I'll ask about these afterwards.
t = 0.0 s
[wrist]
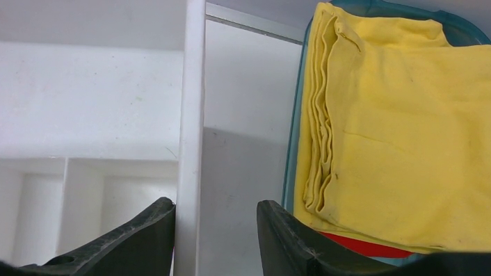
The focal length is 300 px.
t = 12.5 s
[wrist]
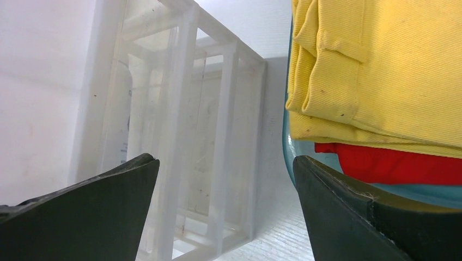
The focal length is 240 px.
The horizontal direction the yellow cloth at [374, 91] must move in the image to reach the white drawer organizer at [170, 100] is left.
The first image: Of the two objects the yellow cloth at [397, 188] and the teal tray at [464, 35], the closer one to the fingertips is the yellow cloth.
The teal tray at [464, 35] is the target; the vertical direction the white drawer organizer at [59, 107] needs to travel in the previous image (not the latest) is up.
